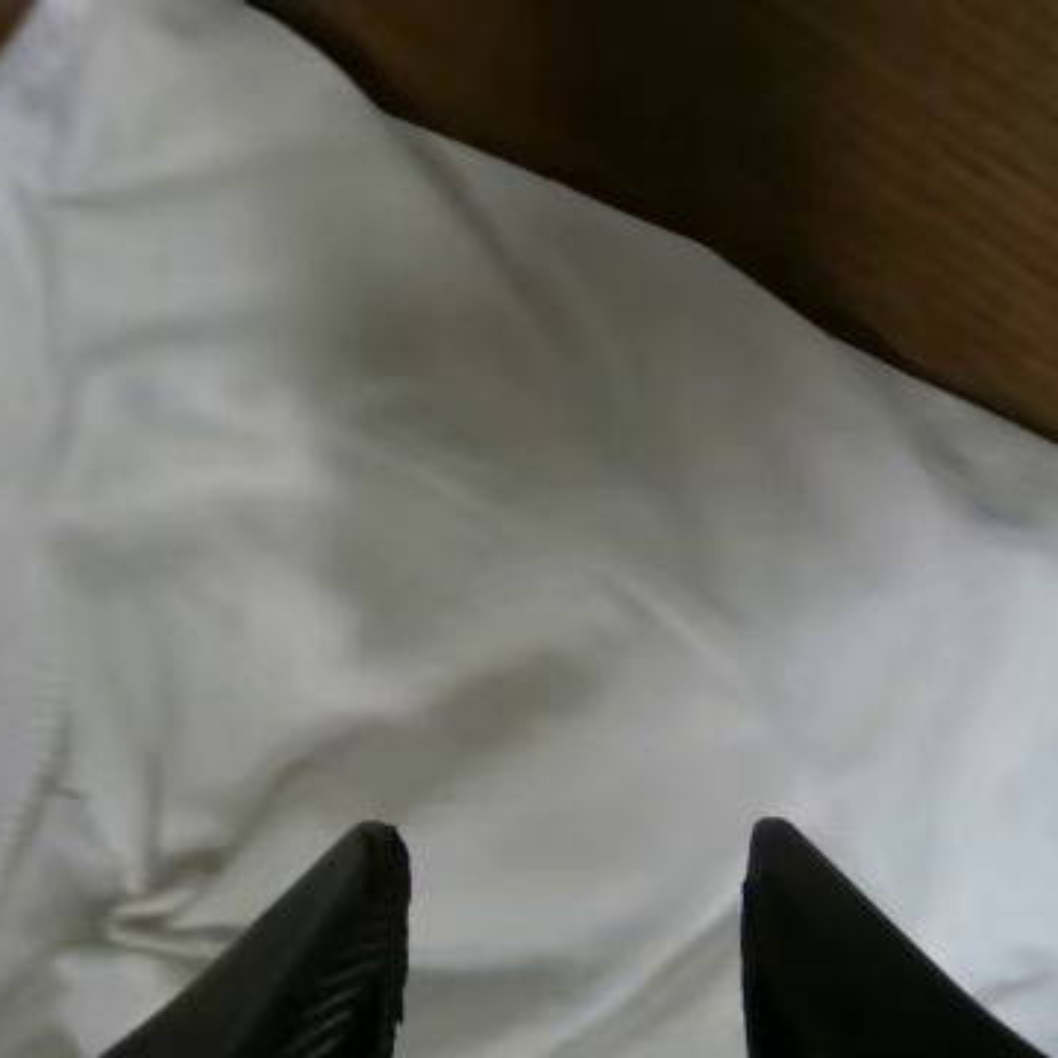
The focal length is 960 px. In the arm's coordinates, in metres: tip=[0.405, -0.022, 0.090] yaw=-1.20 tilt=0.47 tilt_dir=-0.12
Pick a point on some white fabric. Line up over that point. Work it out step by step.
White fabric: pixel (495, 553)
Spot straight below the gripper: (437, 675)
Offset right in the picture ≈ 0.011 m
Offset up in the picture ≈ 0.025 m
Picture right, in the arm's axes = (cos(yaw), sin(yaw)) = (cos(-1.20), sin(-1.20)) = (0.362, -0.932)
Picture up, in the arm's axes = (-sin(yaw), cos(yaw)) = (0.932, 0.362)
Move = offset right * picture right + offset up * picture up = 0.011 * (0.362, -0.932) + 0.025 * (0.932, 0.362) = (0.027, -0.001) m
Goal = tip + move = (0.405, -0.022) + (0.027, -0.001) = (0.432, -0.023) m
Distance to move = sqrt(0.027^2 + (-0.001)^2) = 0.027 m
Lined up to begin with (within 0.02 m)? 0.027 >= 0.02, so no
